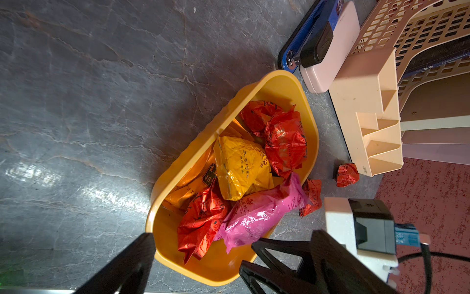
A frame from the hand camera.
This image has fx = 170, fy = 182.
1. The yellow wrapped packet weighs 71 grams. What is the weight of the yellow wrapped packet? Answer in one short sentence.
The yellow wrapped packet weighs 71 grams.
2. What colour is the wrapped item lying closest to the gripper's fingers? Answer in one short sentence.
It is pink.
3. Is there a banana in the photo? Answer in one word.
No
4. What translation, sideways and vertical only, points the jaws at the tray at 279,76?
right 5.5 centimetres, up 6.8 centimetres
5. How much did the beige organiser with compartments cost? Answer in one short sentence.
I can't tell its price from the photo.
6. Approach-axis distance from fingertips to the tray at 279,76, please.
14.7 centimetres
